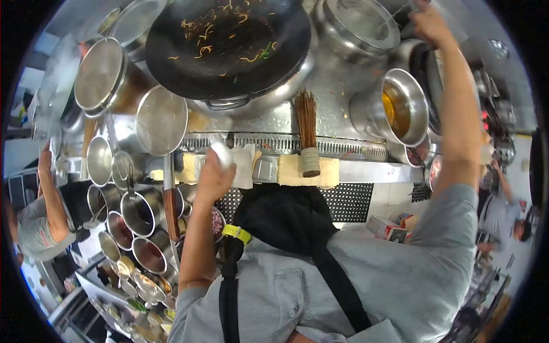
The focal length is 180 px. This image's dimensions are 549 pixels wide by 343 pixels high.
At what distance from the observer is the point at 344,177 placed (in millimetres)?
561

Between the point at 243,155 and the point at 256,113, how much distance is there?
15.8 cm

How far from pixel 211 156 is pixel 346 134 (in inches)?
18.54

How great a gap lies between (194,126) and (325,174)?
465mm

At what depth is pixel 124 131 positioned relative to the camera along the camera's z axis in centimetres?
47.4

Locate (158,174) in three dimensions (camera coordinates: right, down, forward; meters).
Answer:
(-0.384, 0.007, 0.494)

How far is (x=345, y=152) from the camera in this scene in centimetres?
61.2

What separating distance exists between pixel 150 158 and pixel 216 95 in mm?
344

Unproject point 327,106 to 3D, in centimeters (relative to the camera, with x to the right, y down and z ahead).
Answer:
(19.0, -23.2, 57.6)

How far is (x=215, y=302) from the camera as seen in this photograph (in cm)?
17.8

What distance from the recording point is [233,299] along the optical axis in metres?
0.180

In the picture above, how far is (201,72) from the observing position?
391 mm

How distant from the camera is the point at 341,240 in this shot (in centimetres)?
24.8

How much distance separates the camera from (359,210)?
4.605 feet

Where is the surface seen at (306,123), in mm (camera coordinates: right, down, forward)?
(96, -145, 508)

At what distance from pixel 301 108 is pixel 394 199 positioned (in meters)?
1.533

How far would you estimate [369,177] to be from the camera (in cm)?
59.0

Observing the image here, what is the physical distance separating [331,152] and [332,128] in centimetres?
8.7
